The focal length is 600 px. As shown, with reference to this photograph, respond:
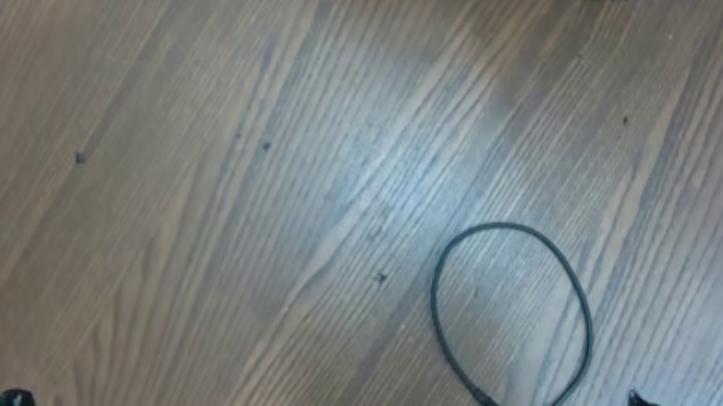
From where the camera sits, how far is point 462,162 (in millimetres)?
450

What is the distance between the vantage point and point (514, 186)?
17.47 inches

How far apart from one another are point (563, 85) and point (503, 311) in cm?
17.3

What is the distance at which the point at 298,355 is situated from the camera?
44.5 cm

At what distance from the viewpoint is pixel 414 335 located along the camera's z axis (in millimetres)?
438

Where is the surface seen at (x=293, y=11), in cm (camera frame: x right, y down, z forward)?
(-5.5, -15.3, 47.9)

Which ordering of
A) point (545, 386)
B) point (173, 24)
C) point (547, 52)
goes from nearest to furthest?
1. point (545, 386)
2. point (547, 52)
3. point (173, 24)

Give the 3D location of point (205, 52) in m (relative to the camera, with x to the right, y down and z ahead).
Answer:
(-0.127, -0.122, 0.483)

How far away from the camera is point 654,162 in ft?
1.429

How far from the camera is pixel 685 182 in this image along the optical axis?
0.431 metres

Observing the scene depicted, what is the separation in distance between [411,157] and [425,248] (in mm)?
70

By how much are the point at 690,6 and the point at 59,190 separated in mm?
508

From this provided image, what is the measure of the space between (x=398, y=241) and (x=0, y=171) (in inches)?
13.31

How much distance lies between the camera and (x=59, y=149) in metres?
0.487

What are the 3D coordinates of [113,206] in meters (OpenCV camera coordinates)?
(-0.201, 0.003, 0.476)

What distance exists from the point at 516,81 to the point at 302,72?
0.163 metres

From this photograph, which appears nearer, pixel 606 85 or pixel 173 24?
pixel 606 85

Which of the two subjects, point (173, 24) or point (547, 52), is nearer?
point (547, 52)

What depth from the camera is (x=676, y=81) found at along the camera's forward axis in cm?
44.1

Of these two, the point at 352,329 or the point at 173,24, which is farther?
the point at 173,24

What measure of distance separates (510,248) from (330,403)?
0.174 meters

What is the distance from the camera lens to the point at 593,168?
440mm

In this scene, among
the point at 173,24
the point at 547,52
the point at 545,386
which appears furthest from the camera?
the point at 173,24
